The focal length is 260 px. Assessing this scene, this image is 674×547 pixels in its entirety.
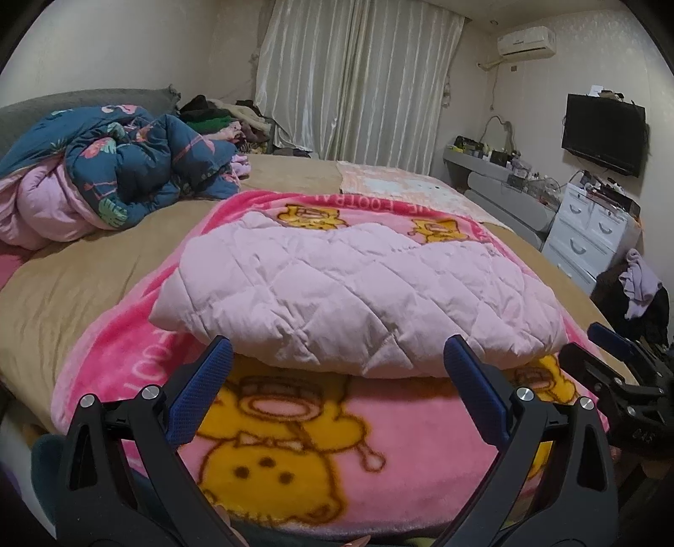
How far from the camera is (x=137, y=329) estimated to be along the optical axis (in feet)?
0.950

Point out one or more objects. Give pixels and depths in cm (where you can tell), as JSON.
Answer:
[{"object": "wall TV", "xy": [603, 135]}, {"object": "tan bed", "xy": [84, 274]}, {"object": "bright pink fleece blanket", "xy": [295, 455], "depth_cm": 20.5}, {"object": "pale pink quilted garment", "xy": [350, 290], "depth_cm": 27.5}, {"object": "crumpled dark blue flamingo-print duvet", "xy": [118, 168]}]

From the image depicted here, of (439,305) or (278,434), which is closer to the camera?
(278,434)

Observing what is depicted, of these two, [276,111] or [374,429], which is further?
[276,111]

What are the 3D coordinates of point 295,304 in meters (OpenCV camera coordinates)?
(-0.042, 0.037, 0.260)

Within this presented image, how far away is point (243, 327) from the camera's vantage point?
9.12 inches

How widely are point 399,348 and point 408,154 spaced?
2.980 meters

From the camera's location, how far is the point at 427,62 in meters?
2.119

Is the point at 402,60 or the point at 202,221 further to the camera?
the point at 402,60

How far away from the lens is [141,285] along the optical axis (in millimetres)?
373

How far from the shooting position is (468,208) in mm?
1142

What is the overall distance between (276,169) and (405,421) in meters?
1.381

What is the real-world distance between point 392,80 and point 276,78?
4.204 ft

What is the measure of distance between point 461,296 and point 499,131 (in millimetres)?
2961

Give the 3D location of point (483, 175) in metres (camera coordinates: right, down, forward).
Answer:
(1.383, -0.875, 2.048)

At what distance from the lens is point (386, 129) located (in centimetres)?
259.8

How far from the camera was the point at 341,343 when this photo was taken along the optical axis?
24.7 centimetres

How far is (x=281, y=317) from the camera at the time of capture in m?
0.249
